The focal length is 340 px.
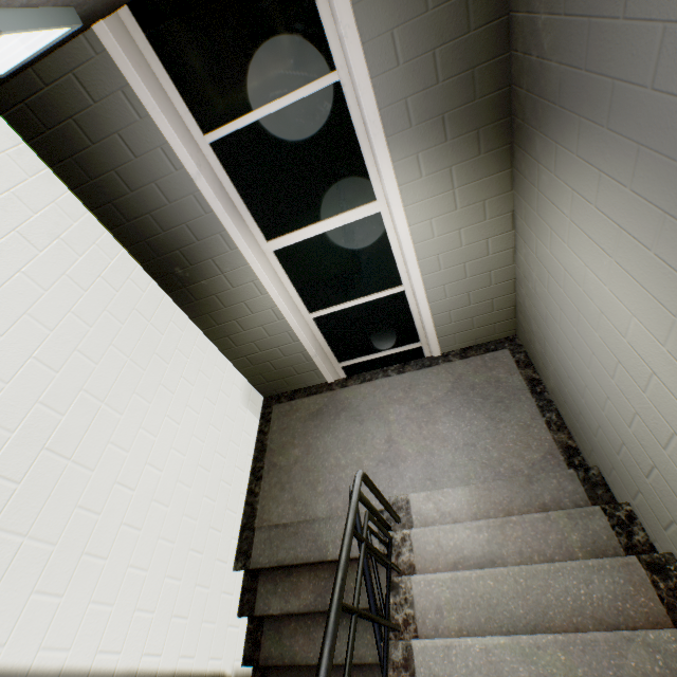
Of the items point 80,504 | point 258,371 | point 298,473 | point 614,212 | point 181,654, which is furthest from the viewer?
point 258,371

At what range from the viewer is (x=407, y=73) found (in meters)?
2.00

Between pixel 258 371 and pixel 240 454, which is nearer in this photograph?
pixel 240 454

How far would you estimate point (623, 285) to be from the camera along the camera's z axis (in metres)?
1.49

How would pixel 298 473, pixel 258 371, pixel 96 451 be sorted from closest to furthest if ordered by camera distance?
1. pixel 96 451
2. pixel 298 473
3. pixel 258 371

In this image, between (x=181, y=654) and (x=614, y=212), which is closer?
(x=614, y=212)

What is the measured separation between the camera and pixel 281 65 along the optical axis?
2107 millimetres

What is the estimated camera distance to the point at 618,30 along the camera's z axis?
44.5 inches

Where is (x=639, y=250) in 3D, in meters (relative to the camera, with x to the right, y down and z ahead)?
(1.18, -0.35, 1.33)

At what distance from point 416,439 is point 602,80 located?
2698mm

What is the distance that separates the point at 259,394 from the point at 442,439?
225cm

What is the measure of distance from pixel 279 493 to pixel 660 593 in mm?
2716

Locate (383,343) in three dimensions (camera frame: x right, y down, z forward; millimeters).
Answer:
(513, 54, 3865)

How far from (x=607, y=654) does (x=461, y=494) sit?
1134 mm

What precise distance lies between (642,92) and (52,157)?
319 centimetres

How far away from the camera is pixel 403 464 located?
120 inches

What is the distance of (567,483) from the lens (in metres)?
2.35

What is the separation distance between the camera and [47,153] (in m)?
2.28

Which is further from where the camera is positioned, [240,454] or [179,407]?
[240,454]

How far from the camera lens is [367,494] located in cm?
298

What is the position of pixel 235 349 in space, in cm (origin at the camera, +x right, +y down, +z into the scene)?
(-111, 12, 365)

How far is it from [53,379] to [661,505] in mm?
3364

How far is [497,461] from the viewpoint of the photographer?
2.77 m
